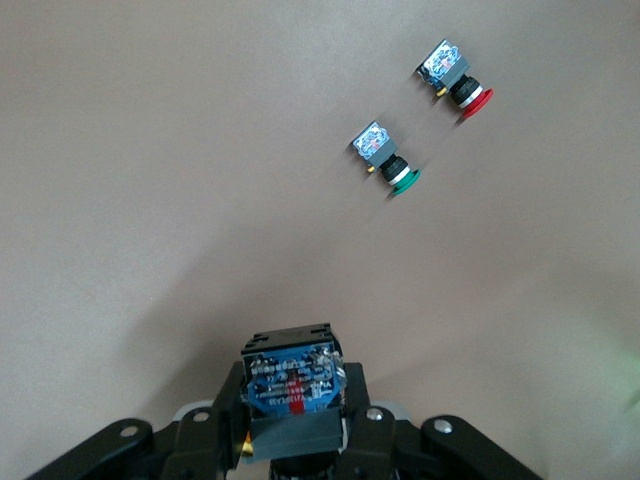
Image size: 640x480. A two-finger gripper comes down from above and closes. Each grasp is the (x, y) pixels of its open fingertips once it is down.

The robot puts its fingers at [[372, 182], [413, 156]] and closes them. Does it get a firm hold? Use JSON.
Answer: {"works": true}

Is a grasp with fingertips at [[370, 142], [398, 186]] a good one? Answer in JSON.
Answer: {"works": false, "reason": "too_narrow"}

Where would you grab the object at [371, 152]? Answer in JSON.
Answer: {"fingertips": [[354, 177], [413, 149]]}

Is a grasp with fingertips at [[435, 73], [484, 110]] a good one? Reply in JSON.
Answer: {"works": false, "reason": "finger_hits_object"}

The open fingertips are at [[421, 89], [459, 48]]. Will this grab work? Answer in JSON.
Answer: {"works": true}

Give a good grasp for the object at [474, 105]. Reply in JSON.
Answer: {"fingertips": [[429, 104], [470, 62]]}

